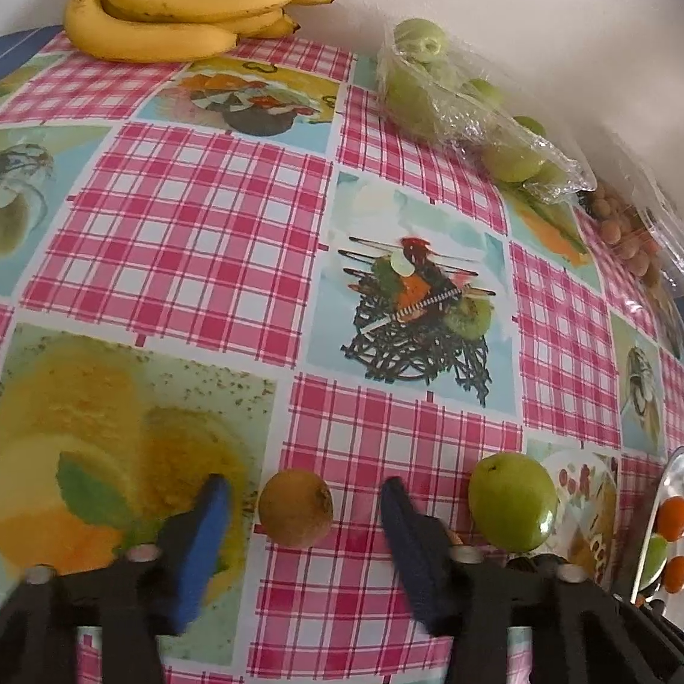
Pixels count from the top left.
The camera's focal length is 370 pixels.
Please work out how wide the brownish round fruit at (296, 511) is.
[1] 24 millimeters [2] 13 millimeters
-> 1
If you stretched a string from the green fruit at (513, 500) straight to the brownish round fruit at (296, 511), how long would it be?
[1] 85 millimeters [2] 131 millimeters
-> 1
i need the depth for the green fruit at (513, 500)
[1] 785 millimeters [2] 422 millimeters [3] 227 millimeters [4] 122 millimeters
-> 4
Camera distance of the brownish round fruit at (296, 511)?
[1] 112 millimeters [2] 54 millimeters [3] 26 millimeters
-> 1
